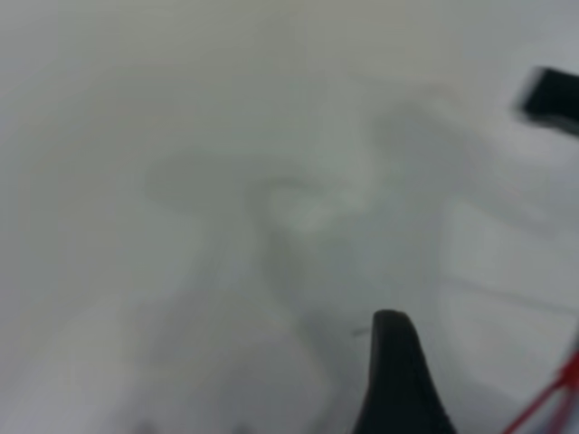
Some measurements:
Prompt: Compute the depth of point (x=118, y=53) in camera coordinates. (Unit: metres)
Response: About 0.291 metres

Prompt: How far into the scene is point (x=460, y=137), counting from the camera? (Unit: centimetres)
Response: About 38.5 centimetres

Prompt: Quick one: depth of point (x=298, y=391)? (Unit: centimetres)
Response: About 26.0 centimetres

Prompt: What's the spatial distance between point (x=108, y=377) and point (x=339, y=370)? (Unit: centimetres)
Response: About 10.6 centimetres

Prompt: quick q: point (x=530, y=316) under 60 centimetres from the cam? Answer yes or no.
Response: Yes

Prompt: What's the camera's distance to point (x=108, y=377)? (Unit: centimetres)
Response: About 22.4 centimetres

